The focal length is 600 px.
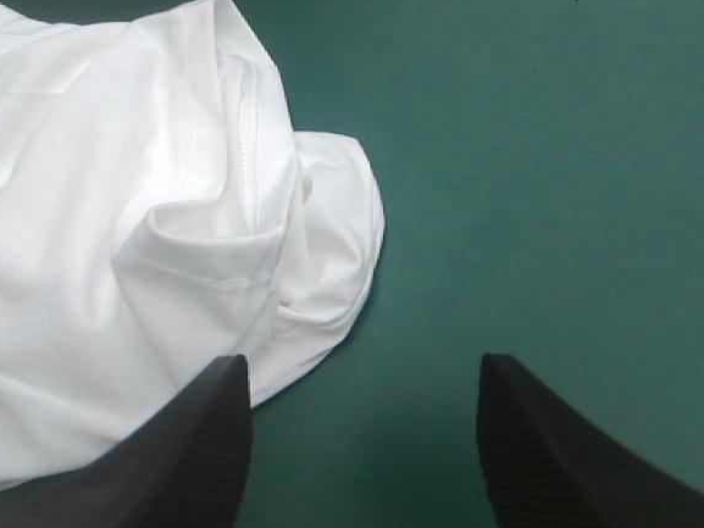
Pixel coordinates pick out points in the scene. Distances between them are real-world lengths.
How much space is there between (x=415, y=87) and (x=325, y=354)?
0.133 m

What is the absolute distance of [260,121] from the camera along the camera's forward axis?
229mm

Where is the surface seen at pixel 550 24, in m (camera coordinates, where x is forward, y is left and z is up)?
(0.286, -0.095, 0.114)

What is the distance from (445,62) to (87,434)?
0.719 ft

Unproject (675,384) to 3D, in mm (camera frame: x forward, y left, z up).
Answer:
(228, -120, -45)

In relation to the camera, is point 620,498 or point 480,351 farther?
point 480,351

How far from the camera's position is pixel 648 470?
3.14 inches

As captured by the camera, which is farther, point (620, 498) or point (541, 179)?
point (541, 179)

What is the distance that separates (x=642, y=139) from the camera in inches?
10.27

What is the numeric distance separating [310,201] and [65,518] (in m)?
0.187

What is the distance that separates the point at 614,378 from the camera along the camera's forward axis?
0.232 m

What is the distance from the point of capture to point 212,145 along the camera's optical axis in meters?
0.214

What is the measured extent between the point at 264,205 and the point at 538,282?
0.115m

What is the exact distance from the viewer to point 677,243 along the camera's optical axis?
0.245m

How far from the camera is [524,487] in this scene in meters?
0.096

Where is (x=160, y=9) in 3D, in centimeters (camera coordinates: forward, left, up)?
(31.9, 10.2, 13.6)

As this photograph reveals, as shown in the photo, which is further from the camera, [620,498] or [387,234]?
[387,234]

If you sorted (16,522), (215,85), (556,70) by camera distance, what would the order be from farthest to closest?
(556,70) > (215,85) > (16,522)

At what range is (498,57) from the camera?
0.930ft

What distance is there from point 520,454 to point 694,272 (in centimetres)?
18.2

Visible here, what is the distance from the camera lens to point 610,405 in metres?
0.229

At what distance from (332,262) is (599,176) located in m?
0.120

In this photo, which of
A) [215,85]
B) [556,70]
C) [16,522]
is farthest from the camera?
[556,70]
